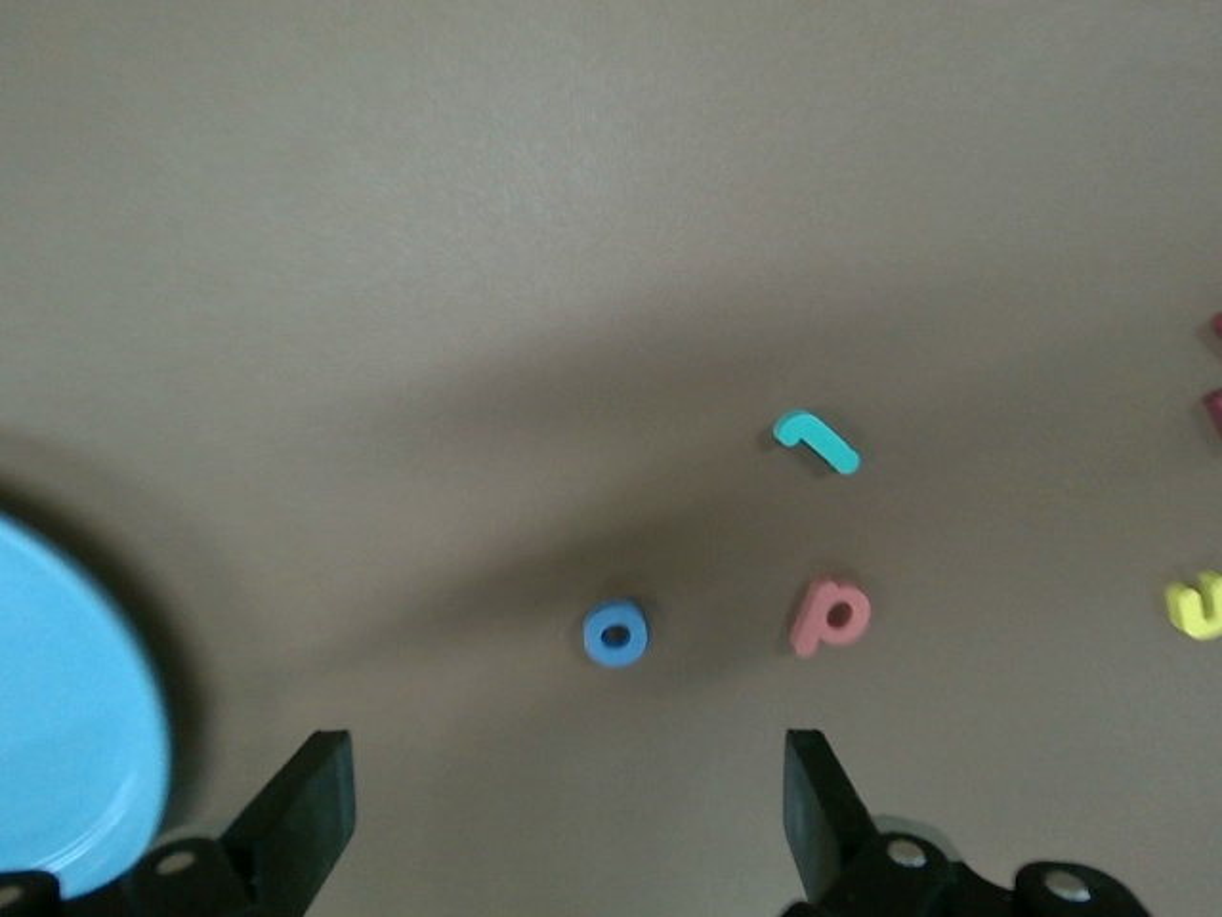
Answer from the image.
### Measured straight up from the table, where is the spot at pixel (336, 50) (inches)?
Around 0.0 inches

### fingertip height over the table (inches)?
Around 4.6 inches

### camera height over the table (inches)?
Around 10.3 inches

